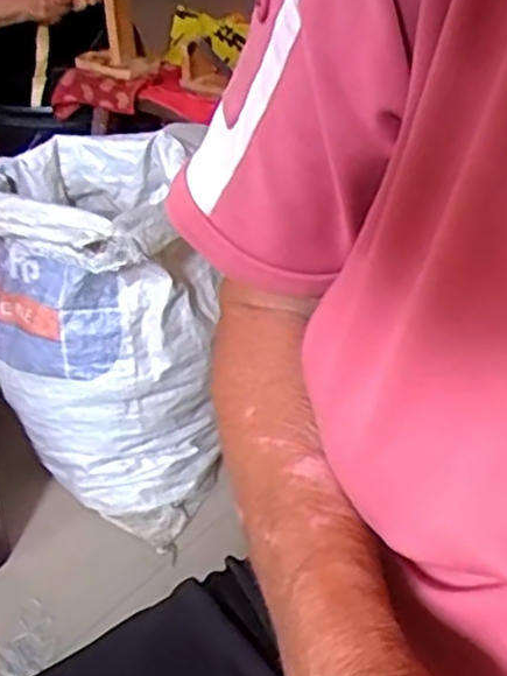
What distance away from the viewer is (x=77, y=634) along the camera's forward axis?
0.932 m

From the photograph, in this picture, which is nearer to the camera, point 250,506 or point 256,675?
point 250,506

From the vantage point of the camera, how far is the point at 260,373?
34.4 cm

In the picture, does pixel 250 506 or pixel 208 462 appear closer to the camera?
pixel 250 506

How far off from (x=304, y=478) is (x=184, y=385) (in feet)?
2.295

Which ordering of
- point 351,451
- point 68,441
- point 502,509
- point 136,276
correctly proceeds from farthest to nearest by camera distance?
point 68,441 > point 136,276 > point 351,451 > point 502,509

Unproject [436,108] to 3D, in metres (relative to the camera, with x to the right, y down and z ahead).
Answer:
(0.056, -0.070, 0.232)

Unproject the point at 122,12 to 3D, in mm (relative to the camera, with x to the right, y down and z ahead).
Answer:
(-224, -558, 1310)

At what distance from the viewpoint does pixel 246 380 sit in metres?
0.345

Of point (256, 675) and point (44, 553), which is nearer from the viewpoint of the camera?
point (256, 675)

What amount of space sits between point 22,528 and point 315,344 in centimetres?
87.2

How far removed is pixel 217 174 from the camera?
12.58 inches

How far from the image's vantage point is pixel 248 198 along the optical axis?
12.33 inches

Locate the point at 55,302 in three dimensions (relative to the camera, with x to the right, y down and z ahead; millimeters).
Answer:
(-239, -43, 931)

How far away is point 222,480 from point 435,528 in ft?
2.873

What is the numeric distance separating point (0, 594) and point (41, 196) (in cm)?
51.8

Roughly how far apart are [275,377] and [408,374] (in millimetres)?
95

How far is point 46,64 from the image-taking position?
1.418 meters

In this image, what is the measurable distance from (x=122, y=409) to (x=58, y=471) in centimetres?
17.3

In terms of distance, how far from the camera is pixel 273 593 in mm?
279

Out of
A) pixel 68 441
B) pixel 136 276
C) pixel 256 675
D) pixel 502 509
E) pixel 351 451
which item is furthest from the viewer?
pixel 68 441

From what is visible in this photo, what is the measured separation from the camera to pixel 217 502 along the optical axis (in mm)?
1083

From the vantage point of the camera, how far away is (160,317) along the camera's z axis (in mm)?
930
